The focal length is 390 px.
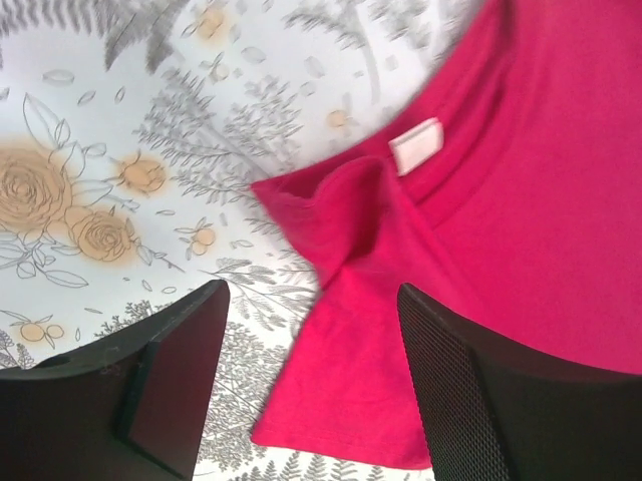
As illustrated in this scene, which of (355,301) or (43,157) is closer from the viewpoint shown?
(43,157)

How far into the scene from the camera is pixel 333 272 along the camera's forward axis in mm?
225

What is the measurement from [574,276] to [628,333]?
90 mm

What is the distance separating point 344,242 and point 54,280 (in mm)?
155

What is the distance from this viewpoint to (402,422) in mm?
292

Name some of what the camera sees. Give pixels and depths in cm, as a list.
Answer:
- collar label (415,146): 20.9 cm

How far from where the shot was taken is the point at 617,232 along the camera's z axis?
0.287 m

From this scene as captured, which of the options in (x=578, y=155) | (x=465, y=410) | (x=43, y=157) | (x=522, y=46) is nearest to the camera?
(x=465, y=410)

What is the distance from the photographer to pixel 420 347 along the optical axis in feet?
0.379

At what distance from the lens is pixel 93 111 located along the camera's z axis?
0.186 metres

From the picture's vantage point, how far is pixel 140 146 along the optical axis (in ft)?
0.643

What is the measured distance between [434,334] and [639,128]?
0.874 ft

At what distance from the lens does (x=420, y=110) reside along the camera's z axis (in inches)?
8.72

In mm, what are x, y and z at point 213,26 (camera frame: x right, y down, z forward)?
(-48, -104, 187)

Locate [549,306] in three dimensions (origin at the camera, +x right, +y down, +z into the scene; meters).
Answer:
(0.178, 0.047, 0.293)

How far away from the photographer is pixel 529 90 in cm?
23.2

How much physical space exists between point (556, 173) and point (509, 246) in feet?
0.183

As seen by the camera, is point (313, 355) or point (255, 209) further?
point (313, 355)
